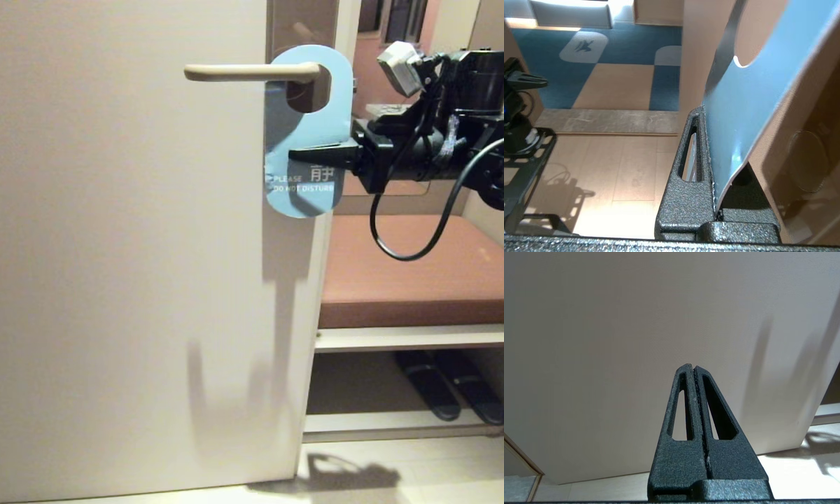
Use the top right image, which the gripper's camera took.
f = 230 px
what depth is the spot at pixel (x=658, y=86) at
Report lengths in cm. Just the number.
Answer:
183.6
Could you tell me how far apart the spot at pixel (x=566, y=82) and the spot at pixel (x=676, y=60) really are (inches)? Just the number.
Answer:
39.1
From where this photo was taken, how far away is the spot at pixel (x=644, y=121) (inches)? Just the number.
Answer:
58.9
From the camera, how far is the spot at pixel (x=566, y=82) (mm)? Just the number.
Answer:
1895
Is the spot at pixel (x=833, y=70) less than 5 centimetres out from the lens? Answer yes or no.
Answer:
no
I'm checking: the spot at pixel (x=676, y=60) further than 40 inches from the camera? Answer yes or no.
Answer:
yes
